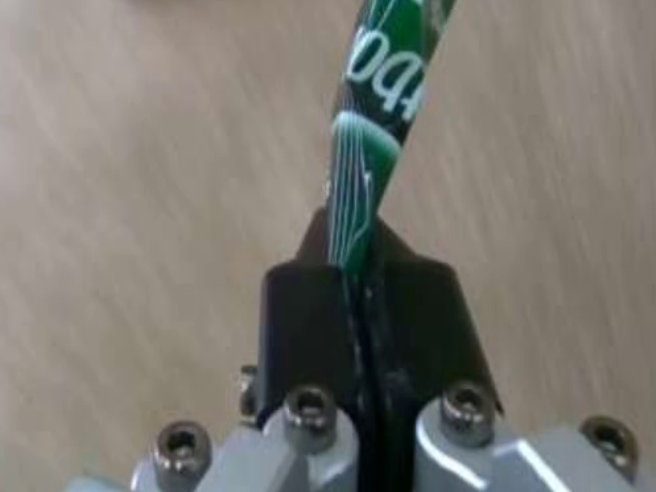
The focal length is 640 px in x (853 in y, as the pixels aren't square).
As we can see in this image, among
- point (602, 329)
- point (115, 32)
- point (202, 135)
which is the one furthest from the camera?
point (115, 32)

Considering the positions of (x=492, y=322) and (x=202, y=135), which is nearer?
(x=492, y=322)

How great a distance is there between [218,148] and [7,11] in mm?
356

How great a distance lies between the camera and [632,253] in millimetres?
268

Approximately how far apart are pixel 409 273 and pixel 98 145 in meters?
0.382

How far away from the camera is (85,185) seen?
0.440 metres

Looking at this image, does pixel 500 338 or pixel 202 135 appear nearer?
pixel 500 338

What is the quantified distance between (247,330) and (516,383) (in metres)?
0.136

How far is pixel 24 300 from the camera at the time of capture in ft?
1.355

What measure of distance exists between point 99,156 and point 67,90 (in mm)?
85

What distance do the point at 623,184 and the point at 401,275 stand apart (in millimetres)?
198

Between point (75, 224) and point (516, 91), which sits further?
point (75, 224)

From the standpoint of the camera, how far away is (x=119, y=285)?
0.383m

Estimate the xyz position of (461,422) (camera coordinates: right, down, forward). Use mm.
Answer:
(19, 19, 94)

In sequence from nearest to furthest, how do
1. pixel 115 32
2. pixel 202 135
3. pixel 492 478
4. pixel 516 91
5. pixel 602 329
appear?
pixel 492 478
pixel 602 329
pixel 516 91
pixel 202 135
pixel 115 32

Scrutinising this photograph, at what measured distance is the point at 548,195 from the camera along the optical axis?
29.5 cm

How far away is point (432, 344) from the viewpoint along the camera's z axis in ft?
0.360

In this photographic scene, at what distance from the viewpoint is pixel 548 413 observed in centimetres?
25.3

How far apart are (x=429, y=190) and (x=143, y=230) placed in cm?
18.3

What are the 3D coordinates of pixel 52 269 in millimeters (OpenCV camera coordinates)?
(-184, 12, 415)

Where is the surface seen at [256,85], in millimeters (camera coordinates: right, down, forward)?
(-47, -78, 410)

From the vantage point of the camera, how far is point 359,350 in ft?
0.365

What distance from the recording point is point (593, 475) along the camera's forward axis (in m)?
0.078
